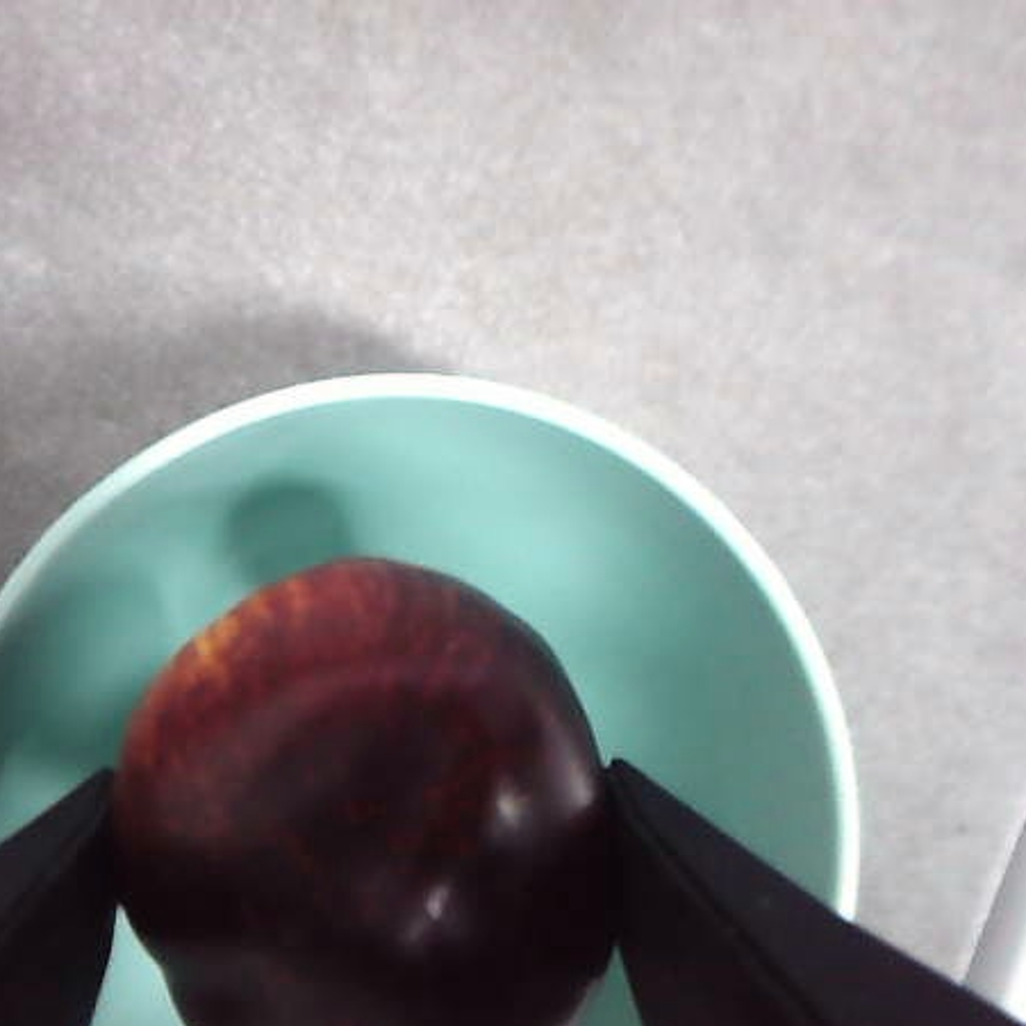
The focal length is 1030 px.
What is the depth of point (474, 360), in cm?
19.1
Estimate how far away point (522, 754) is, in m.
0.104
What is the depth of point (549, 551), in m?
0.163
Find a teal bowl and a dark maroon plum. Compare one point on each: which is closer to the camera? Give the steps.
Teal bowl: pixel (474, 478), depth: about 15.4 cm
Dark maroon plum: pixel (362, 808), depth: about 10.0 cm
Compare the depths: 10.0 < 15.4
Answer: dark maroon plum
